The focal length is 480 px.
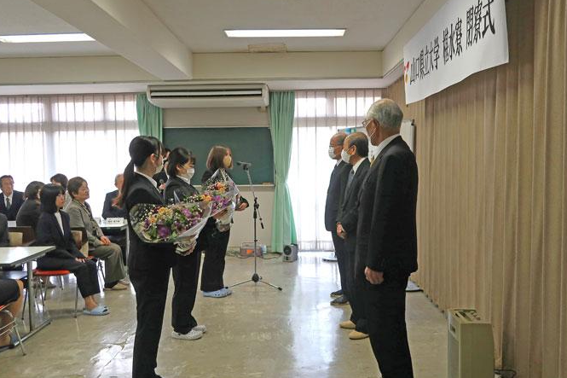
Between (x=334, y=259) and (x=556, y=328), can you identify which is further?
(x=334, y=259)

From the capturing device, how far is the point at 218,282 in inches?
200

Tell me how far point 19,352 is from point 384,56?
5.36 m

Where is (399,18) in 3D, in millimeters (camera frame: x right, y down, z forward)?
(1229, -1807, 5073)

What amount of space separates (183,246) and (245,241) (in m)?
4.99

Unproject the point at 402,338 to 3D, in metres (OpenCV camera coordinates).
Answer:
(0.64, 0.80, 2.56)

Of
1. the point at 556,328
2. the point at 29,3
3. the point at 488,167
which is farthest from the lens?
the point at 29,3

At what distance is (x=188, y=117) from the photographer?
25.1ft

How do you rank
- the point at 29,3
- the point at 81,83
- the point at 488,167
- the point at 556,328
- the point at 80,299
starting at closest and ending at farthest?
1. the point at 556,328
2. the point at 488,167
3. the point at 29,3
4. the point at 80,299
5. the point at 81,83

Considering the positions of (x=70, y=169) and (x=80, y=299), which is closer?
(x=80, y=299)

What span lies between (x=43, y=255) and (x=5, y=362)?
1032 millimetres

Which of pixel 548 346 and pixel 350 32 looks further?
pixel 350 32

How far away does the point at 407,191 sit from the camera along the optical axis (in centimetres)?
248

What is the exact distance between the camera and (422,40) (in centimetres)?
417

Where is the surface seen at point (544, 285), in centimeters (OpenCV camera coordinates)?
(132, 49, 241)

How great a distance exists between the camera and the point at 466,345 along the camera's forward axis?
267cm

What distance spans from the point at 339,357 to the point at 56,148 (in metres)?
6.24

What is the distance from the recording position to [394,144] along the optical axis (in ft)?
8.49

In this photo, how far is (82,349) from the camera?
3.66 m

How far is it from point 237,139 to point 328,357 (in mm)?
4842

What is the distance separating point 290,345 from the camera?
365cm

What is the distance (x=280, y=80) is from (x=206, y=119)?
1.52 m

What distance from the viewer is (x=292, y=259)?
6870 millimetres
